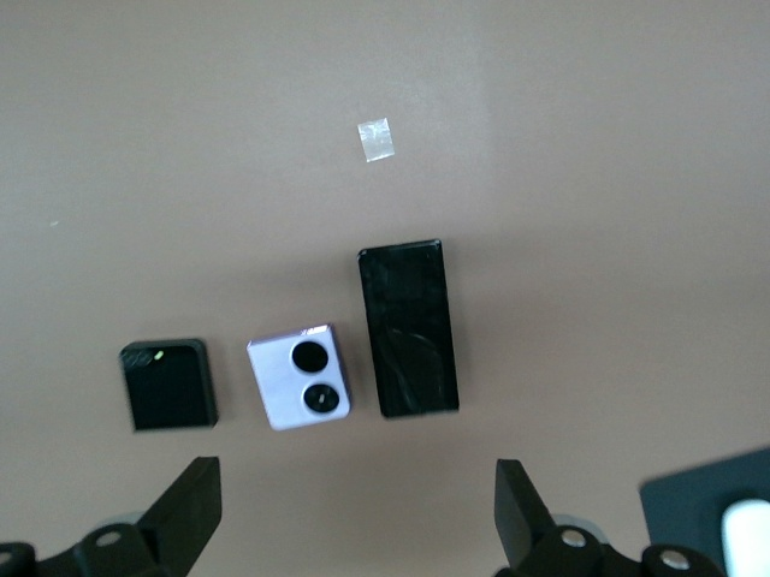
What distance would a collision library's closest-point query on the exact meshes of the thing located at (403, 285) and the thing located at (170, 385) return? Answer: 14.6 cm
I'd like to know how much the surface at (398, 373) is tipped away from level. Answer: 3°
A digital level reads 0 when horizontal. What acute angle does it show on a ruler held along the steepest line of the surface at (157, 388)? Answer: 1°
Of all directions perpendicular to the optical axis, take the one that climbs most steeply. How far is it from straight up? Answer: 78°
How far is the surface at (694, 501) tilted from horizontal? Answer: 1°
